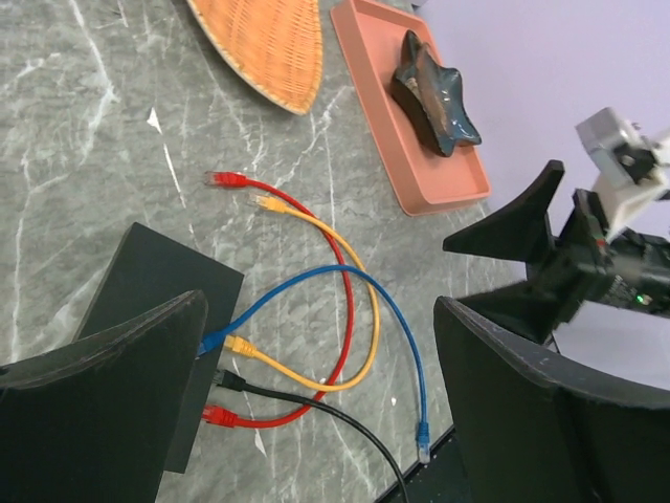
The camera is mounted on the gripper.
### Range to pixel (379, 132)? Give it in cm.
58.5

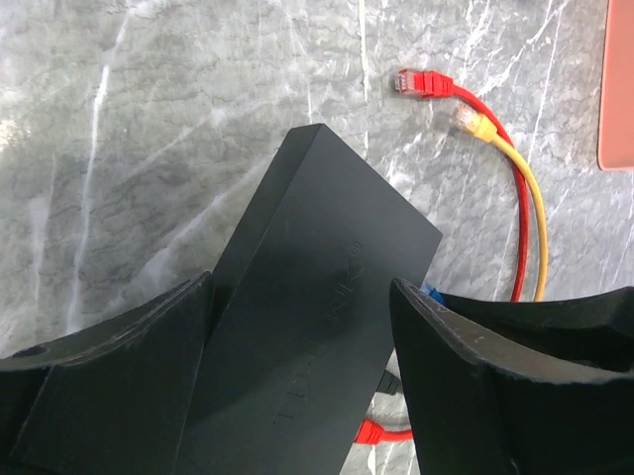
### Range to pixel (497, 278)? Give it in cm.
30.3

